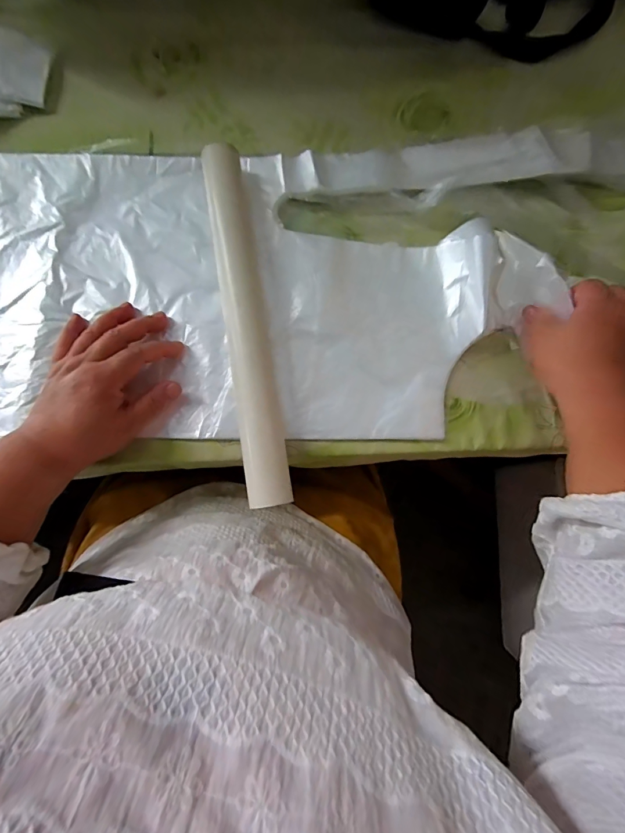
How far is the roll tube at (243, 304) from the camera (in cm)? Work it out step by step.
Opposite edges: (222, 144), (270, 507)
True size ~ 35.8 cm
Size in pixels = sqrt((270 - 222)**2 + (507 - 144)**2) = 366 px
Focal length ~ 390 px
Distance from the camera = focal length * true size / size in pixels = 390 * 35.8 / 366 = 38.1 cm
